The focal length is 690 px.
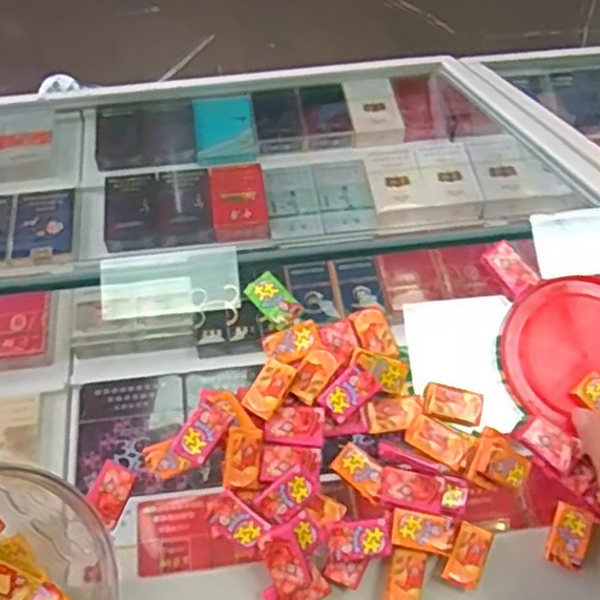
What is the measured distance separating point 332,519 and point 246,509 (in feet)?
0.166

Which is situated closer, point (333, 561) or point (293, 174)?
point (333, 561)

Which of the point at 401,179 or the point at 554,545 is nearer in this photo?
the point at 554,545

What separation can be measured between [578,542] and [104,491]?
278 millimetres

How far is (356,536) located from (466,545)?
0.213 ft

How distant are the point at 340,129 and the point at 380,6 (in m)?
0.867

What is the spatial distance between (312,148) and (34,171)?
30.3cm

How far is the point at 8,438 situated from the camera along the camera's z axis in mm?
572

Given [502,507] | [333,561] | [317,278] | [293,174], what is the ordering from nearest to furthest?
[333,561]
[502,507]
[317,278]
[293,174]

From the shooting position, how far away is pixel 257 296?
1.420ft

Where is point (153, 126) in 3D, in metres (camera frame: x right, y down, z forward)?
(-0.164, -0.194, 0.767)

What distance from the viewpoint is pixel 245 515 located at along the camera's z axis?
1.300ft

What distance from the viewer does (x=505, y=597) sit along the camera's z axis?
16.37 inches

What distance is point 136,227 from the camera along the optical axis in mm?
679

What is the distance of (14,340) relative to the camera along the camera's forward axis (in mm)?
610

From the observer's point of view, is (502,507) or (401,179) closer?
(502,507)

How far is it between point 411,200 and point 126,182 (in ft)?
0.967

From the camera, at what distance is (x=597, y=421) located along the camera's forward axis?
1.363 ft

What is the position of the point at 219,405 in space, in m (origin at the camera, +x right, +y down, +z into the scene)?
(-0.048, 0.062, 0.407)

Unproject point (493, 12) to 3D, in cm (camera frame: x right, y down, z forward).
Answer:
(41.9, -62.5, 151.8)

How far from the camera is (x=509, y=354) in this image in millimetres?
442

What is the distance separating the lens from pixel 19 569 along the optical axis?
0.370m

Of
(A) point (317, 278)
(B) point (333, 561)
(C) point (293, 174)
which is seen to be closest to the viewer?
(B) point (333, 561)
